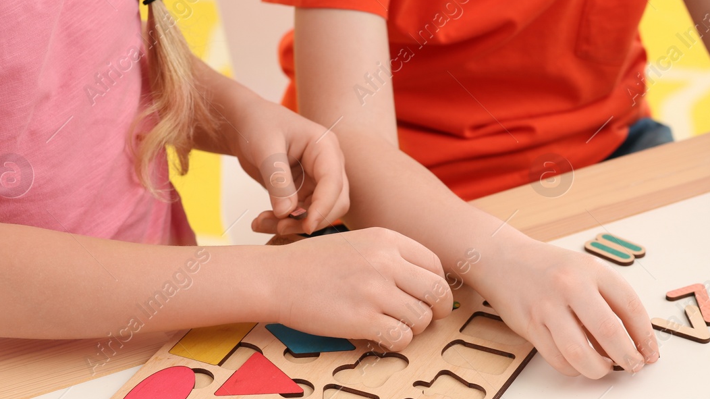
longest extent of the red triangle shape @ (258, 379) = 5.0 centimeters.
